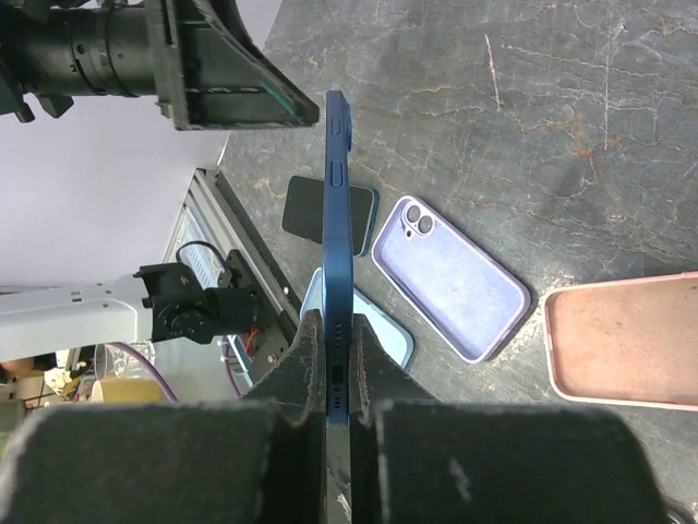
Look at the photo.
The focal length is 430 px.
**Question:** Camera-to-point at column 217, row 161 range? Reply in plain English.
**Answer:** Estimated at 0.769 meters.

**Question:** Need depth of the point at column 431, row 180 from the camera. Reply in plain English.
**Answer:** Maybe 0.384 meters.

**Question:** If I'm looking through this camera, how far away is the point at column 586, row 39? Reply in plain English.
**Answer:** I'd say 0.293 meters.

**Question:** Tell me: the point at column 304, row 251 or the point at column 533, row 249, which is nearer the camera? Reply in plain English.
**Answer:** Going with the point at column 533, row 249.

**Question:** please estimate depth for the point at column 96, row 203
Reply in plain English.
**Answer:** It's roughly 0.704 meters from the lens.

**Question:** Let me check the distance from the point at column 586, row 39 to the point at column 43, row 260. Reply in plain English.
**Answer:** ~0.818 meters

